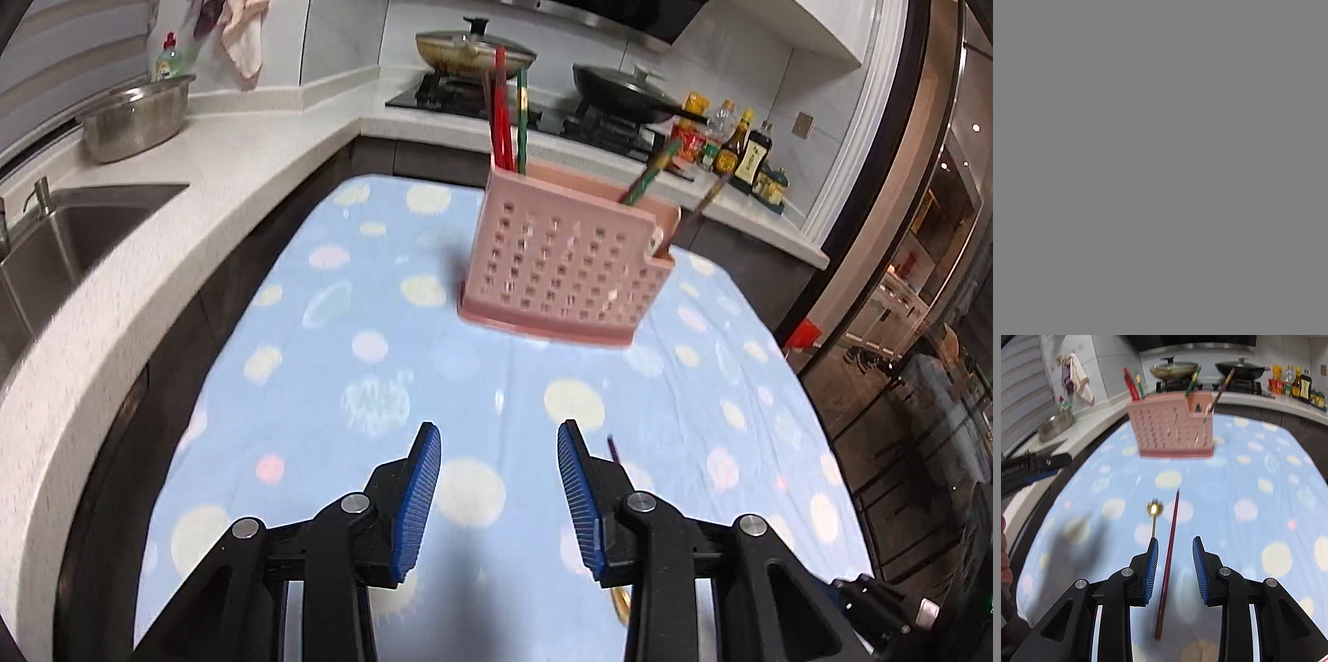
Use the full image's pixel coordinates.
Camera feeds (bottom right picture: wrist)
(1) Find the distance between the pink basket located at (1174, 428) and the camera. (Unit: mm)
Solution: around 304 mm
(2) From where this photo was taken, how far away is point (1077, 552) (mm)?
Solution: around 230 mm
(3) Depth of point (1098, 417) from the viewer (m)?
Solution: around 0.631 m
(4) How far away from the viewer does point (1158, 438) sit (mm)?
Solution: around 334 mm
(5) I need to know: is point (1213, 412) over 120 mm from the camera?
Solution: yes
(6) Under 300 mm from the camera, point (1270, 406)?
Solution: no
